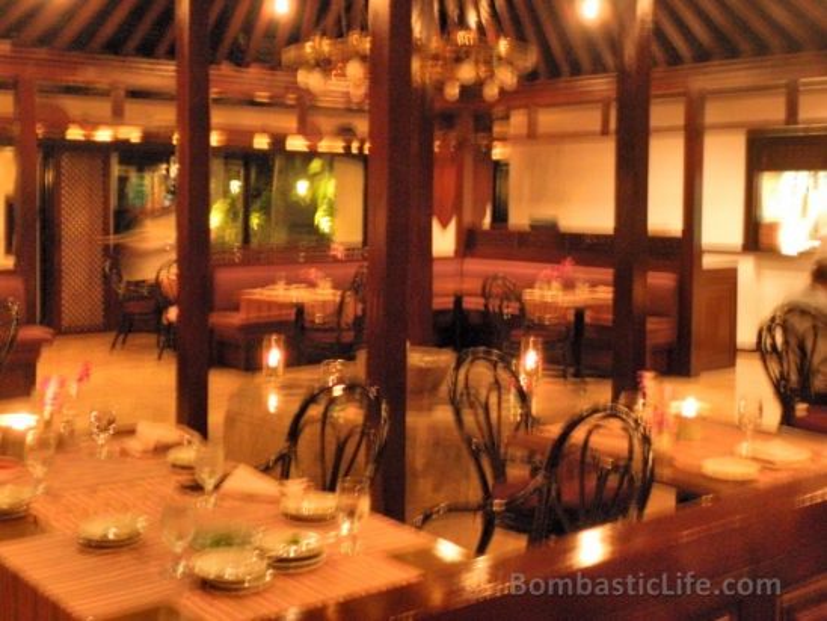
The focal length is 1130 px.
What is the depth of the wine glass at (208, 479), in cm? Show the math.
Edge pixels: (208, 444), (208, 507)
Physical size ≈ 17.1 cm
Size in pixels = 507 − 444 = 63 px
Distance = focal length × physical size ÷ size in pixels = 1130 × 17.1 ÷ 63 = 306.7 cm
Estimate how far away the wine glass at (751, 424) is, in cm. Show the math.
Edge pixels: (745, 398), (745, 456)
Physical size ≈ 21.8 cm
Size in pixels = 456 − 398 = 58 px
Distance = focal length × physical size ÷ size in pixels = 1130 × 21.8 ÷ 58 = 424.7 cm
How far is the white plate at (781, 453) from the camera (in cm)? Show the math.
Edge pixels: (751, 447), (811, 459)
Physical size ≈ 21.3 cm
Size in pixels = √((811 − 751)² + (459 − 447)²) = 61 px
Distance = focal length × physical size ÷ size in pixels = 1130 × 21.3 ÷ 61 = 394.6 cm
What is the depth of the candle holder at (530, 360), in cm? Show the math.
Edge pixels: (531, 334), (531, 394)
Physical size ≈ 27.1 cm
Size in pixels = 394 − 334 = 60 px
Distance = focal length × physical size ÷ size in pixels = 1130 × 27.1 ÷ 60 = 510.4 cm
